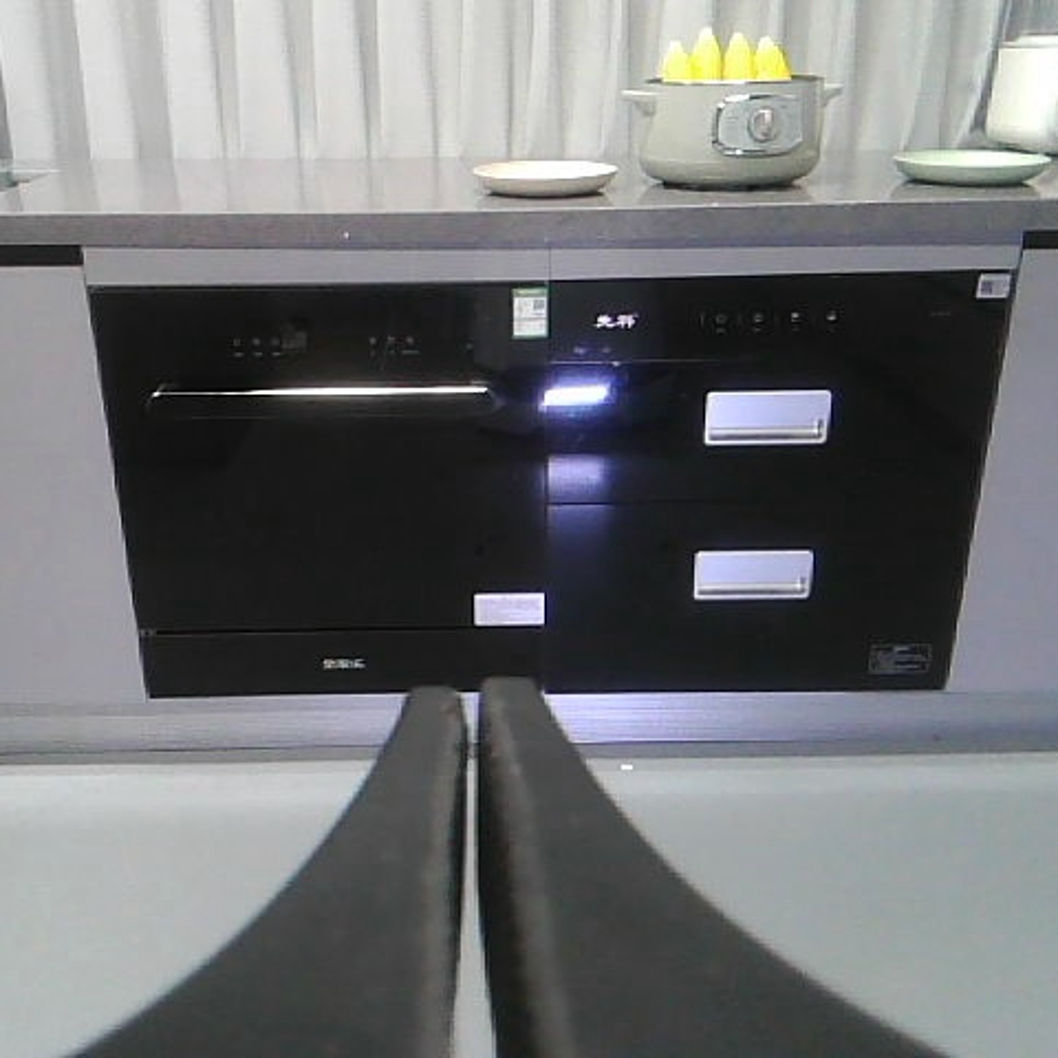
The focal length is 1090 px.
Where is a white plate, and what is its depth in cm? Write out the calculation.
Position in the image: (503, 177)
Endpoints: (479, 178), (611, 178)
Apparent size = 611 - 479 = 132 px
Physical size ~ 17.1 cm
Depth = focal length * physical size / apparent size = 1090 * 17.1 / 132 = 141.2 cm
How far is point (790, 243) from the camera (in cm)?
135.0
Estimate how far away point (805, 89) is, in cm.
139.2
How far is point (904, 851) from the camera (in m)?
1.432
